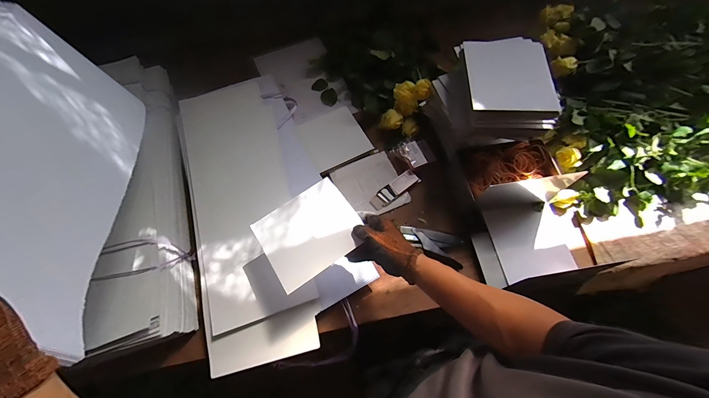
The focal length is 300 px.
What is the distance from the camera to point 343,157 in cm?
76.6

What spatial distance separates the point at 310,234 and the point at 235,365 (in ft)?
0.94

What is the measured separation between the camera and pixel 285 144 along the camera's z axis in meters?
0.73

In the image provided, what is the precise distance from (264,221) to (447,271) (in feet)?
1.11

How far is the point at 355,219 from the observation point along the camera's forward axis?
553 millimetres

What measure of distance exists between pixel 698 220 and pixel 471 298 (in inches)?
27.84

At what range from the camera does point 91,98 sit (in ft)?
1.54

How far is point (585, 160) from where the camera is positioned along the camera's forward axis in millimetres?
670

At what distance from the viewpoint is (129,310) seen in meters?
0.57

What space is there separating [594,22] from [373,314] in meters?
0.89

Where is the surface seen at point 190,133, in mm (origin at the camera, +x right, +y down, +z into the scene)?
(-403, -161, 743)

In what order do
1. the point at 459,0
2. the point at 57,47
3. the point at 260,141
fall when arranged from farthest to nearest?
the point at 459,0, the point at 260,141, the point at 57,47

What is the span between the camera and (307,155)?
0.72 m

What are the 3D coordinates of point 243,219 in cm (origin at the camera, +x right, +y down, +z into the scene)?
(-24.2, 4.4, 66.1)

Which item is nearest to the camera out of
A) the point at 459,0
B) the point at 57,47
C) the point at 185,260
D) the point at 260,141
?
the point at 57,47

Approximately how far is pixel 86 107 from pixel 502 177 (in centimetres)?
77.0

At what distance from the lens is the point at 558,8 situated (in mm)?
793

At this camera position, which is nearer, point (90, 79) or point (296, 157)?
point (90, 79)

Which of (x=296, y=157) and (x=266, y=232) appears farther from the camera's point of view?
(x=296, y=157)

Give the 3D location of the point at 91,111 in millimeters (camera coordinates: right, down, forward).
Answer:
(-397, -132, 455)

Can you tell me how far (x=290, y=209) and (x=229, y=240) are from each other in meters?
0.17

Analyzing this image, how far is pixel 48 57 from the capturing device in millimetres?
427

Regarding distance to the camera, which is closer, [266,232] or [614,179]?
[266,232]
